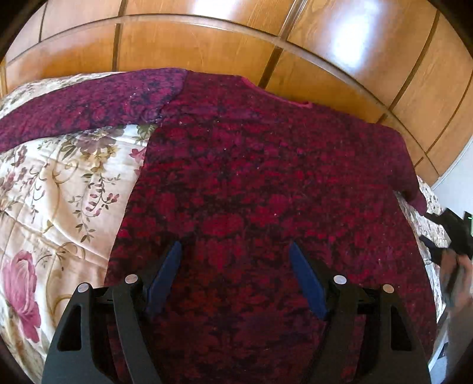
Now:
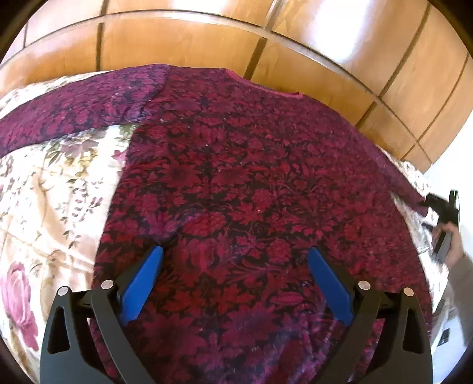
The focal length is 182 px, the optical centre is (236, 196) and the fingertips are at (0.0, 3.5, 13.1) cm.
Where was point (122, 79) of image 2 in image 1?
[140, 80]
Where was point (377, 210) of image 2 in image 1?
[385, 220]
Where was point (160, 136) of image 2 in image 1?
[180, 137]
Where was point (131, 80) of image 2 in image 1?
[149, 81]
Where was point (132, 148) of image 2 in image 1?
[151, 147]
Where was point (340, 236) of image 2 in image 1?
[351, 243]
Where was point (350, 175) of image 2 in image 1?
[360, 184]
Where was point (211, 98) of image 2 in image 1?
[228, 104]
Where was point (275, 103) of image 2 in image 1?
[289, 112]
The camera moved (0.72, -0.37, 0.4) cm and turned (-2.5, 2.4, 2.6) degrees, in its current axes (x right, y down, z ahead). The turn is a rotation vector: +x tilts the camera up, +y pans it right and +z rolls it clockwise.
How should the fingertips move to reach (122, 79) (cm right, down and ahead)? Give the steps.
Match in image 1: (140, 80)
Lens distortion: too large to triangulate
Estimated depth ~ 17.9 cm
Right of the camera ~ -15.9 cm
Down from the camera ~ -16.3 cm
Offset = (right, down, depth) - fingertips = (-15.9, -16.3, 17.9) - (0.0, 3.5, 13.1) = (-15.9, -19.8, 4.8) cm
If I closed now, would that point be between the fingertips? no
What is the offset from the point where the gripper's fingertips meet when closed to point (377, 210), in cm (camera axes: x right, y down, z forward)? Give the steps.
Match in image 1: (385, 220)
Lens distortion: too large to triangulate
Estimated depth ~ 19.3 cm
Right of the camera ~ 19.2 cm
Down from the camera ~ 1.9 cm
Offset = (right, down, depth) - fingertips = (19.2, 1.9, 19.3) - (0.0, 3.5, 13.1) = (19.2, -1.6, 6.2) cm
If I closed now, would that point be between the fingertips? no
